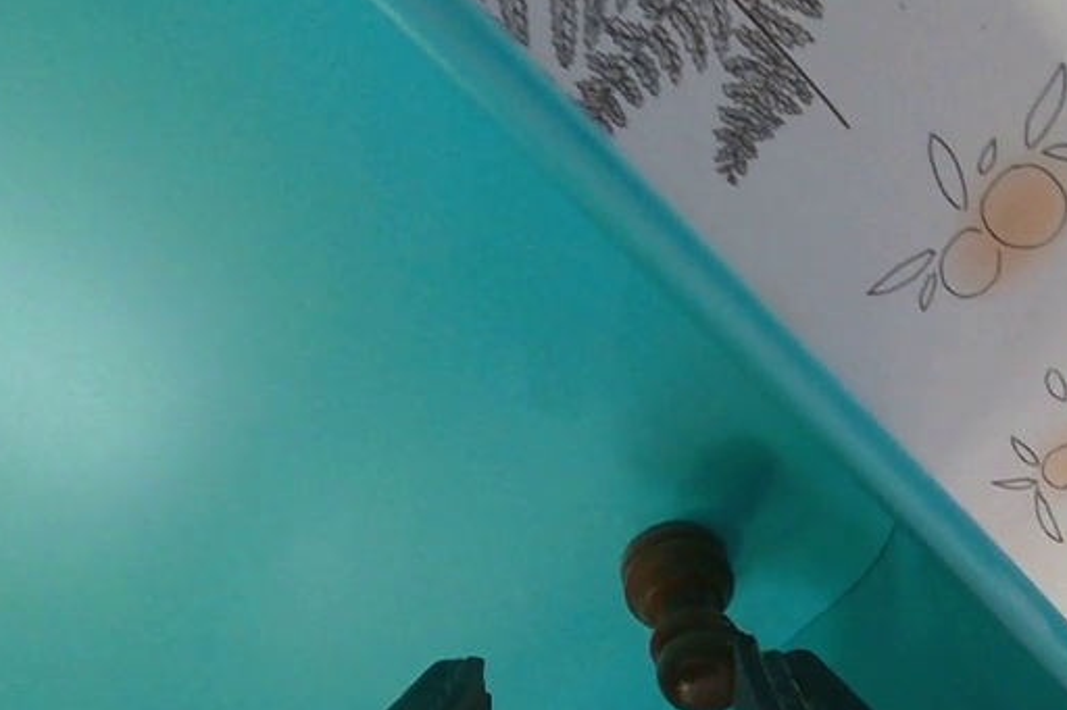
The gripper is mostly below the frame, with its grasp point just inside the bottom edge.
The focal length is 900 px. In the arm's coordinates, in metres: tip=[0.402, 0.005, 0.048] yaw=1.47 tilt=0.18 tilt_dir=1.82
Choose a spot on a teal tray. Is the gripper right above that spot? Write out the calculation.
Teal tray: pixel (244, 352)
Where the gripper would land: (592, 522)
Offset right in the picture ≈ -0.044 m
Offset up in the picture ≈ 0.030 m
Picture right, in the arm's axes = (cos(yaw), sin(yaw)) = (cos(1.47), sin(1.47)) = (0.101, 0.995)
Picture up, in the arm's axes = (-sin(yaw), cos(yaw)) = (-0.995, 0.101)
Move = offset right * picture right + offset up * picture up = -0.044 * (0.101, 0.995) + 0.030 * (-0.995, 0.101) = (-0.034, -0.041) m
New position = tip + move = (0.402, 0.005) + (-0.034, -0.041) = (0.368, -0.036) m
Distance to move = sqrt((-0.034)^2 + (-0.041)^2) = 0.053 m
Lined up (within 0.02 m)? 0.053 >= 0.02, so no
